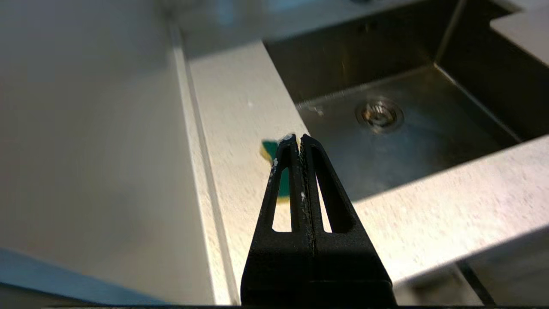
<question>Find the real distance, not the image one, between the spot at pixel <532, 182> and the spot at pixel <257, 48>. Tell me briefly.</question>
<answer>Looks like 18.9in.</answer>
<question>Camera-to-spot at pixel <257, 48> range? Answer in a sentence.</question>
<answer>Its depth is about 21.7in.</answer>
<question>What's the straight distance from the spot at pixel <349, 168> over to the spot at pixel <209, 44>? Tell me briefly.</question>
<answer>About 15.7in.</answer>
<question>Give me the range from the camera to the spot at pixel <525, 16>. Tell me briefly.</question>
<answer>20.5in or so.</answer>
<question>Estimate the camera's range to the spot at pixel <532, 182>. Tell me briefly.</question>
<answer>Roughly 13.4in.</answer>
